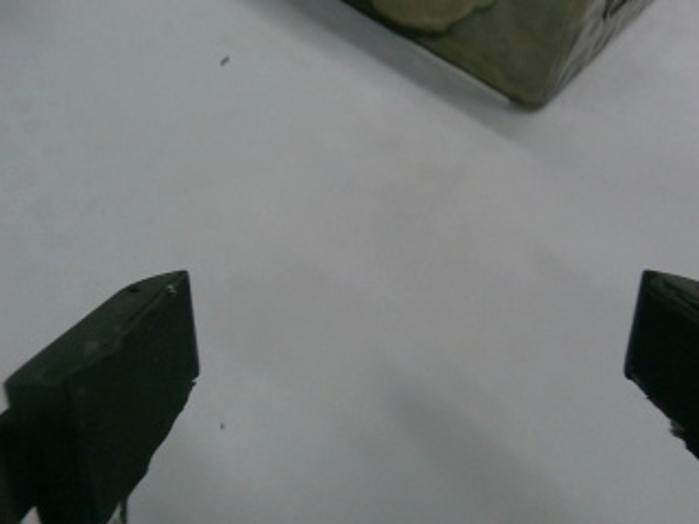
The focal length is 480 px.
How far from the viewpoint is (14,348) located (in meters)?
0.171

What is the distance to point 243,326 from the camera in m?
0.173

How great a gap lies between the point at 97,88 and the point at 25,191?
0.205ft

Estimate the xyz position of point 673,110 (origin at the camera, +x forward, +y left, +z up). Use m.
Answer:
(0.218, -0.154, 0.072)

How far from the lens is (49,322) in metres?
0.175

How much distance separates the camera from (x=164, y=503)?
14.6 centimetres

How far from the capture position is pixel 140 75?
23.6 centimetres

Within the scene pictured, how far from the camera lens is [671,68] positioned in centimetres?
23.1

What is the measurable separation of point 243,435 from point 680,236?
0.183 meters

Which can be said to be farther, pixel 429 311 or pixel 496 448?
pixel 429 311

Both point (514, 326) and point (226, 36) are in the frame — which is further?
point (226, 36)

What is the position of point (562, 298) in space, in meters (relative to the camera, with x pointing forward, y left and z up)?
(0.175, -0.080, -0.013)

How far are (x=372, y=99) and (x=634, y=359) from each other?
0.174 meters

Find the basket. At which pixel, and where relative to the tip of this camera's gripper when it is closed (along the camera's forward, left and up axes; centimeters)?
[518,49], offset (8.6, -5.8, 9.7)

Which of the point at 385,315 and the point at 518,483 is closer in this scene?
the point at 518,483

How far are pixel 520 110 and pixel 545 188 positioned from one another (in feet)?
0.149

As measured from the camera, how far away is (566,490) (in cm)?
14.5

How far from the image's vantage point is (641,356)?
0.084m
